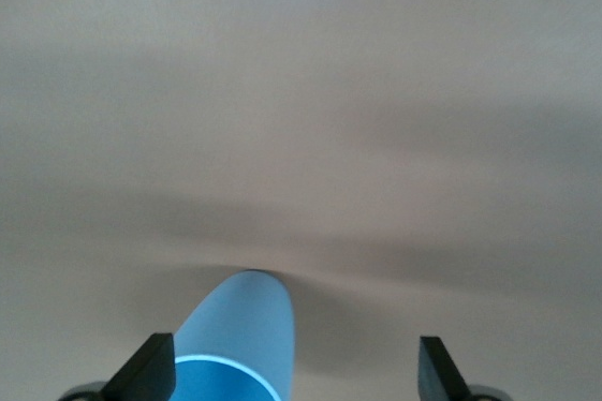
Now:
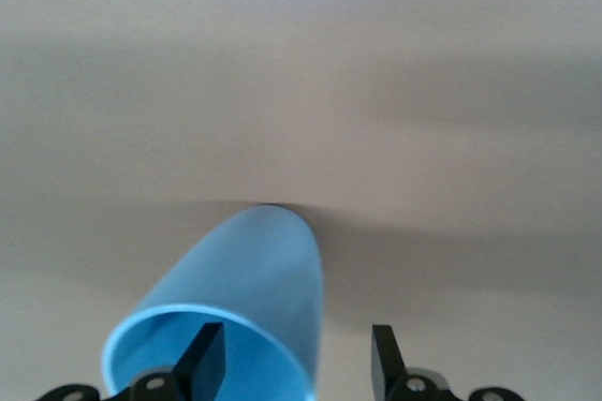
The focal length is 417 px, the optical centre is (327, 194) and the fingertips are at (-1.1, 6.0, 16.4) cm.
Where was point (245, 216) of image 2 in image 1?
[236, 280]
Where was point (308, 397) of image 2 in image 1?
out of view
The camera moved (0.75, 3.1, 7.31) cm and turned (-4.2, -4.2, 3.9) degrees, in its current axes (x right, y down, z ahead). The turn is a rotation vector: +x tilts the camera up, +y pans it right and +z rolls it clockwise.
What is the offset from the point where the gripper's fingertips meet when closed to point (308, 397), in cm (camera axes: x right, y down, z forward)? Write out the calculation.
Same point in image 1: out of view, so can't triangulate
Estimated depth ≈ 14.6 cm
Right of the camera = (x − centre x) × depth / focal length = (308 − 327) × 14.6 / 417 = -0.7 cm
Down from the camera = (y − centre y) × depth / focal length = (397 − 194) × 14.6 / 417 = 7.1 cm
Offset = (right, down, depth) − fingertips = (-0.7, 7.1, 14.6) − (-1.1, 6.0, 16.4) = (0.4, 1.1, -1.8) cm
If I closed now, would that point be between the fingertips? yes
